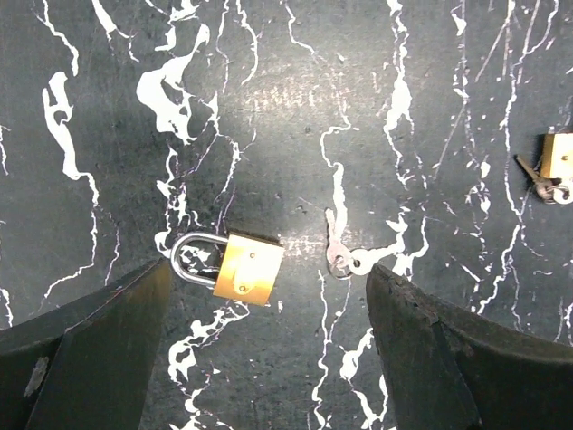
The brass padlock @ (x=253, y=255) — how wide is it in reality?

Somewhere near 3.6 cm.

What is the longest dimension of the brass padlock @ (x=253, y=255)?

Around 5.9 cm, longest side.

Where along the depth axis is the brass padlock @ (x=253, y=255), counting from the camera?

It's 21.3 cm away.

